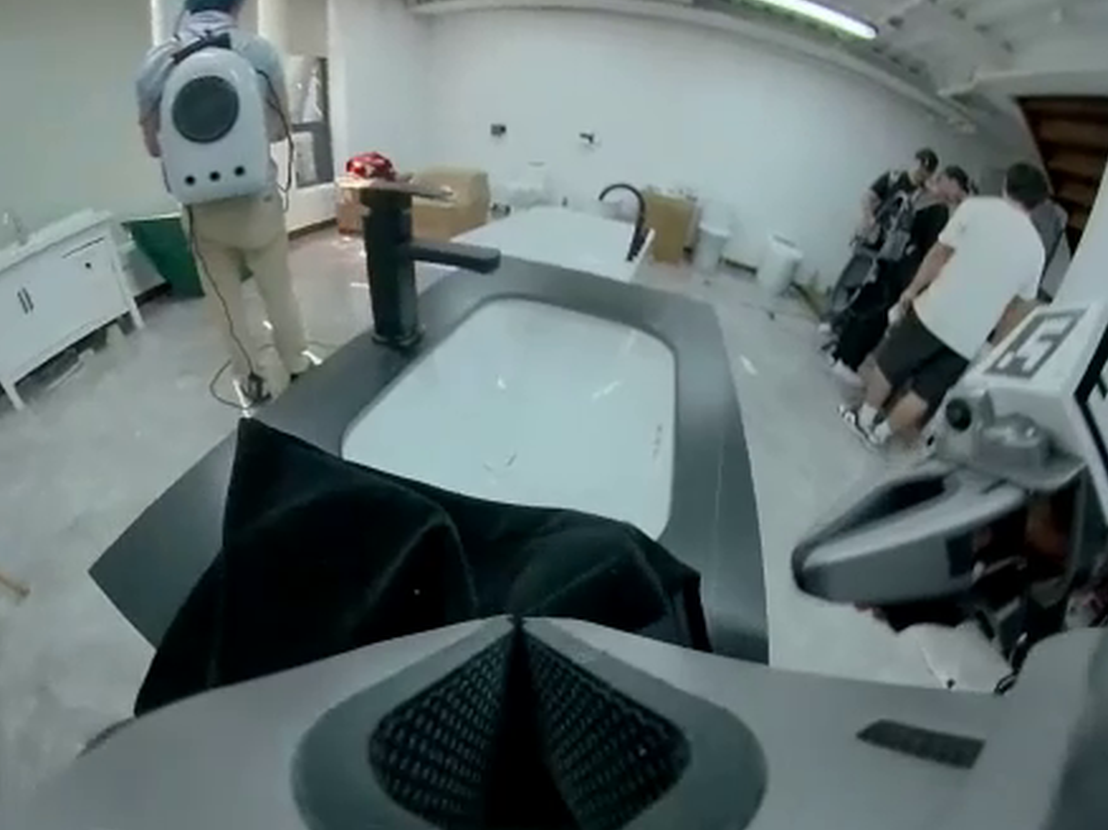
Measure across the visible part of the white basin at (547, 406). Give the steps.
Actual span: about 30.9 cm
Edges: (400, 375), (671, 437)
Apparent span = sqrt((671 - 400)^2 + (437 - 375)^2) = 278 px
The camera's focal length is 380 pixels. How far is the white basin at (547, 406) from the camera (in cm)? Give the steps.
Distance = focal length * actual span / apparent span = 380 * 30.9 / 278 = 42.2 cm
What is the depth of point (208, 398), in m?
1.497
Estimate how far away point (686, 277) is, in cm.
345.7
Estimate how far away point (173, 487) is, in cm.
26.3
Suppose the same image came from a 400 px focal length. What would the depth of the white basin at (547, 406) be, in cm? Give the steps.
Distance = focal length * actual span / apparent span = 400 * 30.9 / 278 = 44.5 cm
